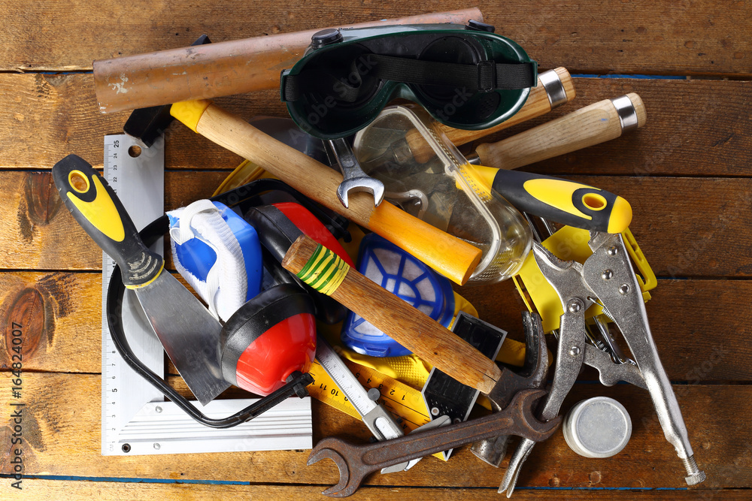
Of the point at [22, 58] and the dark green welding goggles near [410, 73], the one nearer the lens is the dark green welding goggles near [410, 73].
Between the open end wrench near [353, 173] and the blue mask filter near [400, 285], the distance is 94 mm.
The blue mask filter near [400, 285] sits 438 mm from the camera.
